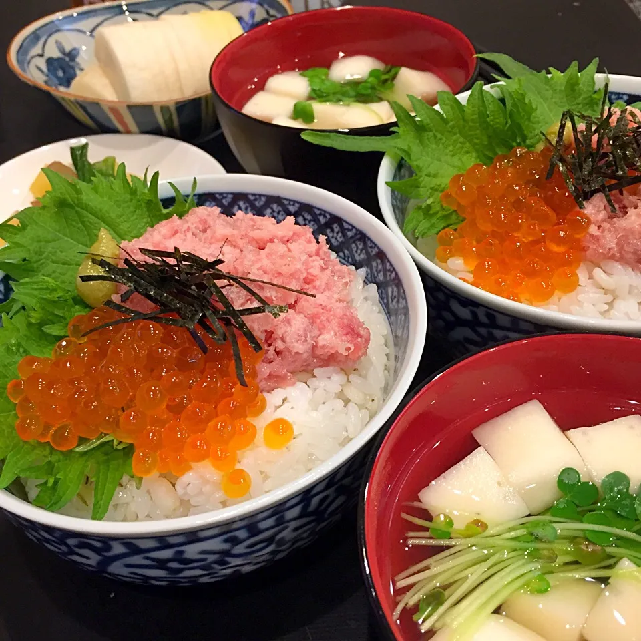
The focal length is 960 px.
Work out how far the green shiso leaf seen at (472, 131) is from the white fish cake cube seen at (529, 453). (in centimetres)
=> 13.8 cm
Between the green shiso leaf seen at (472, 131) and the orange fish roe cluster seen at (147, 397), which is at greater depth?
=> the green shiso leaf
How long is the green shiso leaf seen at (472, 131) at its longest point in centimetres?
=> 10.7 cm
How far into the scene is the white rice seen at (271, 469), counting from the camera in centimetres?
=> 27.6 cm
